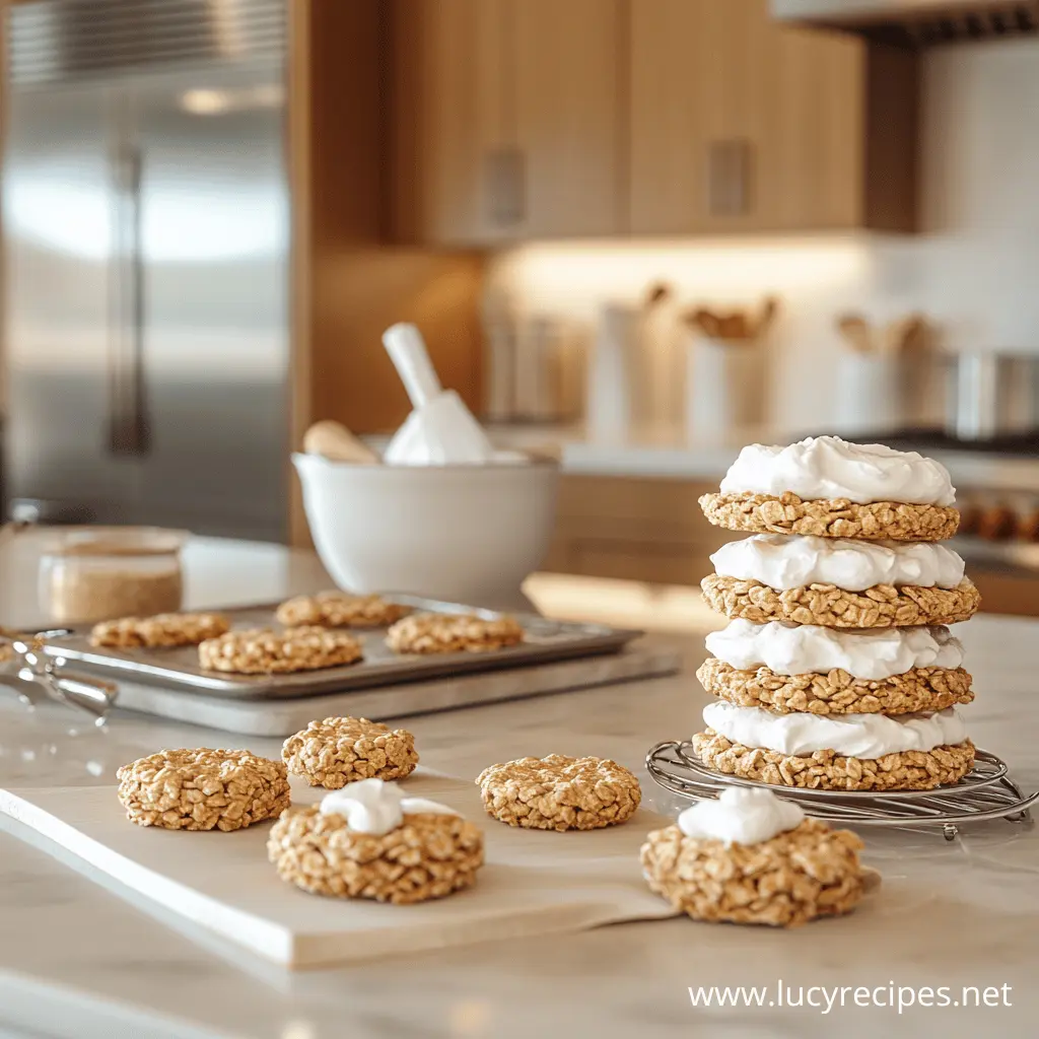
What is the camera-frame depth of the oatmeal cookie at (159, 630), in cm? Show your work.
Opposite edges: (89, 635), (230, 627)
Physical size across the view ≈ 7.3 cm
Size in pixels = √((230 - 89)² + (635 - 627)²) = 141 px
Focal length ≈ 2370 px
Depth = focal length × physical size / size in pixels = 2370 × 7.3 / 141 = 122.7 cm
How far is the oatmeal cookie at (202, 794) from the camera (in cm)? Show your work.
Opposite edges: (117, 788), (290, 793)
Physical size across the view ≈ 6.7 cm
Size in pixels = √((290 - 117)² + (793 - 788)²) = 173 px
Depth = focal length × physical size / size in pixels = 2370 × 6.7 / 173 = 91.8 cm
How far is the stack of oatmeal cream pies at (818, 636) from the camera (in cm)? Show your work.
Opposite edges: (829, 435), (829, 790)
Physical size across the view ≈ 14.2 cm
Size in pixels = 790 - 435 = 355 px
Depth = focal length × physical size / size in pixels = 2370 × 14.2 / 355 = 94.8 cm
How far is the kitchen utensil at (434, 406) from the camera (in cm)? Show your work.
Opposite edges: (409, 323), (409, 465)
Physical size across the view ≈ 9.1 cm
Size in pixels = 465 - 323 = 142 px
Depth = focal length × physical size / size in pixels = 2370 × 9.1 / 142 = 151.9 cm
